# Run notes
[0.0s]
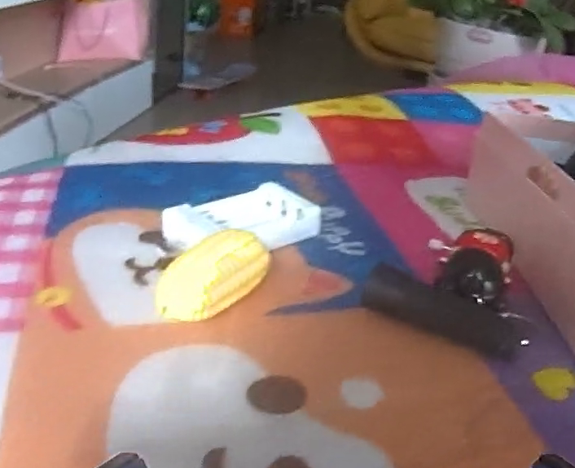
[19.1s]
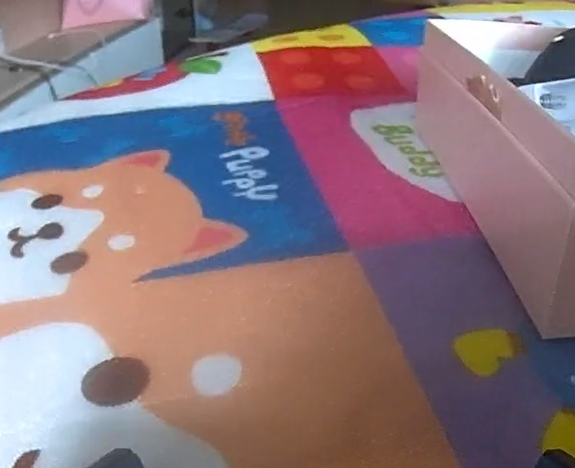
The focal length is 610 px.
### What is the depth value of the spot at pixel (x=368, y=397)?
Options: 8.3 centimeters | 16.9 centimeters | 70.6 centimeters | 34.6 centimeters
16.9 centimeters

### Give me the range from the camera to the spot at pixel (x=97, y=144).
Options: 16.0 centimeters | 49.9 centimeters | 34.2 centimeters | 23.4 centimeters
34.2 centimeters

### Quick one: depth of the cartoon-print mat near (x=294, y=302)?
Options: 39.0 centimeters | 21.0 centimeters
21.0 centimeters

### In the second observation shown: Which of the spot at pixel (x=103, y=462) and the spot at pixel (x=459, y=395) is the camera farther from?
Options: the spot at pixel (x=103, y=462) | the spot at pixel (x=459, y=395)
the spot at pixel (x=459, y=395)

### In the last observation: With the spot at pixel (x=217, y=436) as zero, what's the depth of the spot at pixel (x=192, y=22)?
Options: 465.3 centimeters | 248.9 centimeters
248.9 centimeters

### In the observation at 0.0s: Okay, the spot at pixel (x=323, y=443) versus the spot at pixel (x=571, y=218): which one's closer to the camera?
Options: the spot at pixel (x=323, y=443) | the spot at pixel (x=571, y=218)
the spot at pixel (x=323, y=443)

